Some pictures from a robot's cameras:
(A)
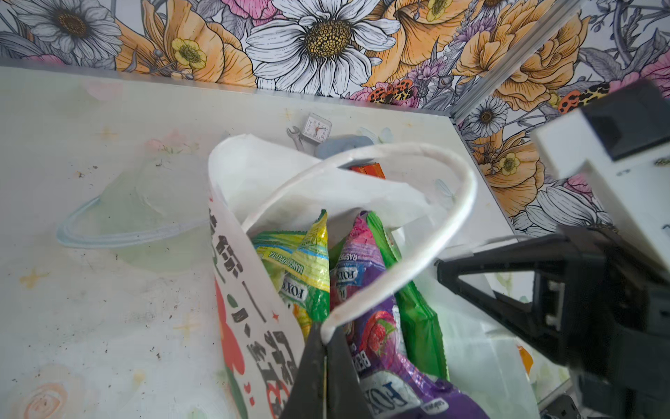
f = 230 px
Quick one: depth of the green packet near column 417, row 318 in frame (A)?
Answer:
196 millimeters
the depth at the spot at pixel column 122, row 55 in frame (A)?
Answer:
448 millimeters
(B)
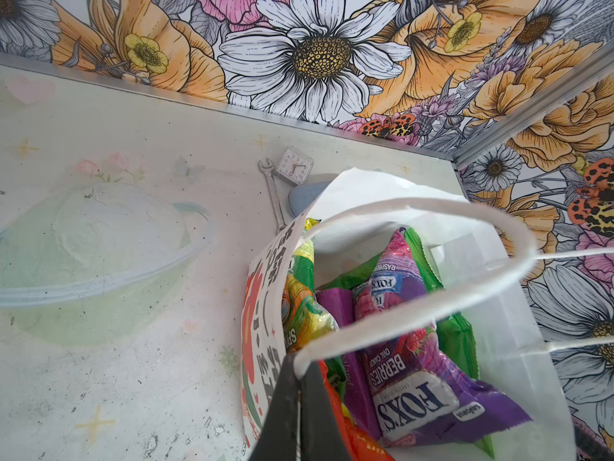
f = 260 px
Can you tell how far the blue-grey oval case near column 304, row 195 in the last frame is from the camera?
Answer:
445 millimeters
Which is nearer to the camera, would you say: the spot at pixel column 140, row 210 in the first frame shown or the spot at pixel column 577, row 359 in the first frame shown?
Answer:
The spot at pixel column 577, row 359 in the first frame shown
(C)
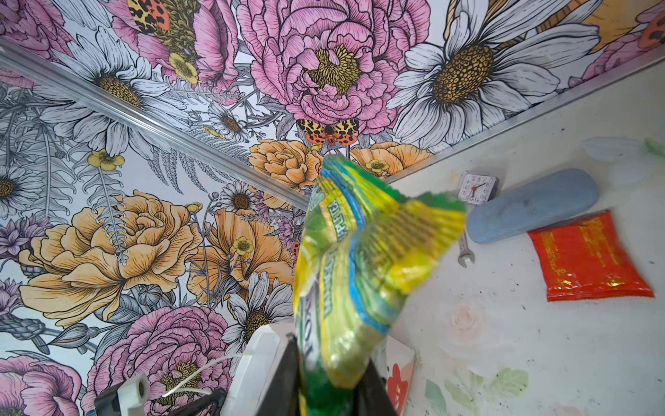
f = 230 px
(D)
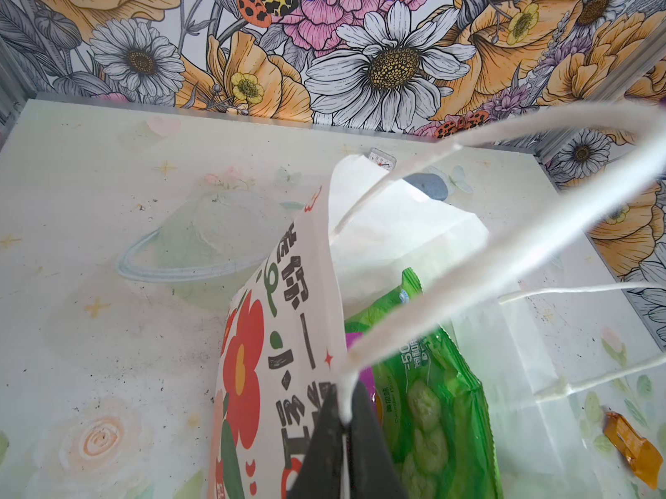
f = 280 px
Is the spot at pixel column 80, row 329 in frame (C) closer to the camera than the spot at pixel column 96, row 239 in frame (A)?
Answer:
Nope
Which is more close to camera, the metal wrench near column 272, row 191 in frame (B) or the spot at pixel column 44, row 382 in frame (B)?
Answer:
The spot at pixel column 44, row 382 in frame (B)
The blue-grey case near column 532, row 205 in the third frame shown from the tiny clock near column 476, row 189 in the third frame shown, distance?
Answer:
96 millimeters
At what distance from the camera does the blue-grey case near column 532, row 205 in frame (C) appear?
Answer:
335 millimeters
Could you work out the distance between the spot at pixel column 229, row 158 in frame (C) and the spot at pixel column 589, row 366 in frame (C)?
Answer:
885 millimeters
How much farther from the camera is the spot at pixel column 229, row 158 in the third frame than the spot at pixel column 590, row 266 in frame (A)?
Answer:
660 millimeters
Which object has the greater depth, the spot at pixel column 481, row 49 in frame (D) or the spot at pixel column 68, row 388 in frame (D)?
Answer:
The spot at pixel column 481, row 49 in frame (D)
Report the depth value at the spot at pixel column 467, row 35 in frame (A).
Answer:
604 millimeters
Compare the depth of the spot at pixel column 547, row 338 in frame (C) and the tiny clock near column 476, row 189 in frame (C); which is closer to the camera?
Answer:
The spot at pixel column 547, row 338 in frame (C)
